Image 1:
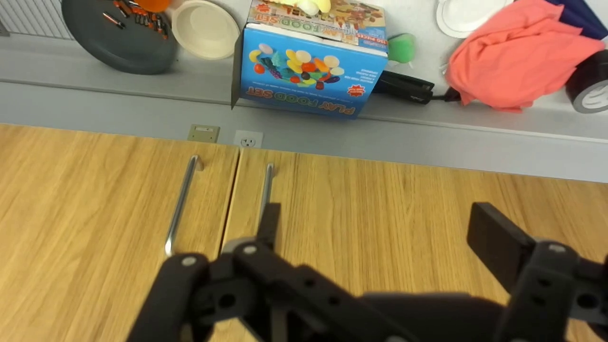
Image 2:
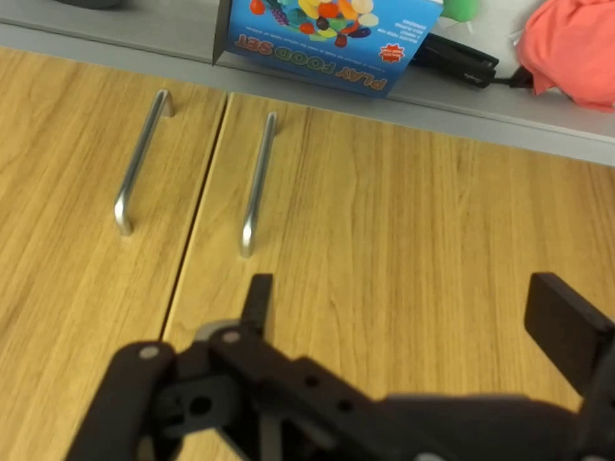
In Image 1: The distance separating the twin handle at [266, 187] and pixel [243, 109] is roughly 58.2 centimetres.
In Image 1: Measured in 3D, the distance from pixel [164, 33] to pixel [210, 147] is 58.6 centimetres.
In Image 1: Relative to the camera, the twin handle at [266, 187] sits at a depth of 34.1 centimetres.
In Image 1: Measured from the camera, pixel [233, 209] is 35.2 centimetres away.
